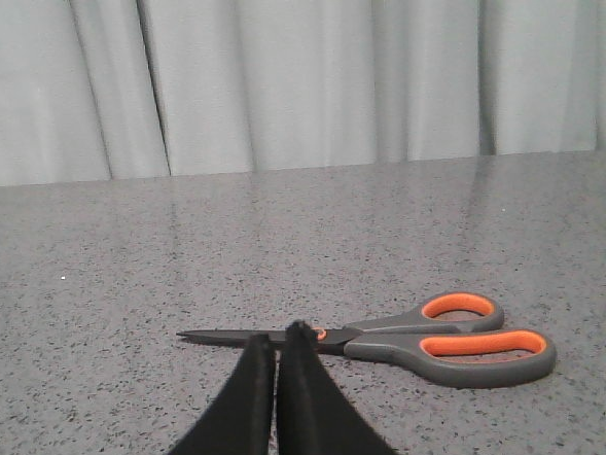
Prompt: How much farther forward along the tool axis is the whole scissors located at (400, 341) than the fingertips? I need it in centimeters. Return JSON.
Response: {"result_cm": 13.4}

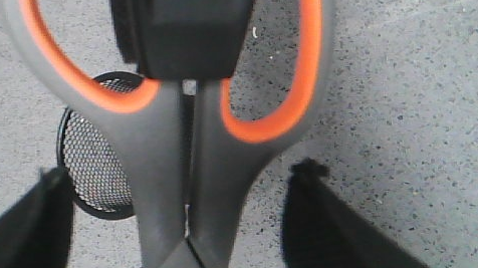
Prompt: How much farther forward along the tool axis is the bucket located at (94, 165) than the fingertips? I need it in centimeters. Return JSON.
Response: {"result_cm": 19.4}

